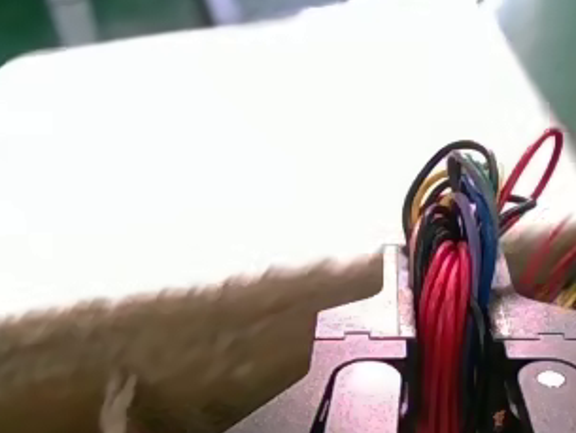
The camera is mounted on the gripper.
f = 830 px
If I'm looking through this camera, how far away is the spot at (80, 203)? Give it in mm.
802 mm.

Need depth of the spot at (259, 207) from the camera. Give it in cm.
76.8 cm.

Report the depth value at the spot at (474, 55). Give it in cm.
91.8 cm.

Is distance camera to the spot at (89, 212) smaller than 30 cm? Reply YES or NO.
NO.

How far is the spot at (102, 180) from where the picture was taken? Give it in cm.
82.5 cm.

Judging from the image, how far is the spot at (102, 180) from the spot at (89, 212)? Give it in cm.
4.7 cm.

